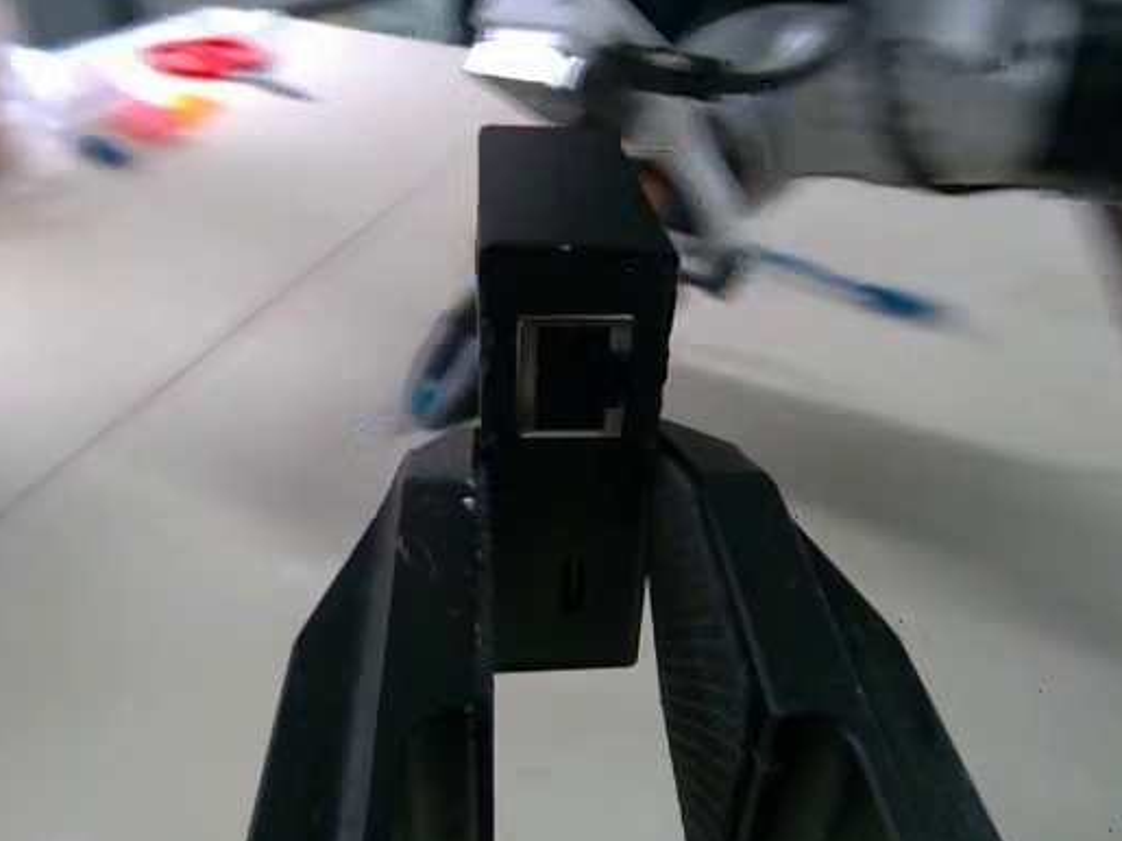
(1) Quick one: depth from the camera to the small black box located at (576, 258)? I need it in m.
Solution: Roughly 0.084 meters.
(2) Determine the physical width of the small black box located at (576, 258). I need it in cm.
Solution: Roughly 1.8 centimeters.
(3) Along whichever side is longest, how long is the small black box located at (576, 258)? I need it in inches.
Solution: I'd put the small black box located at (576, 258) at 2.8 inches.
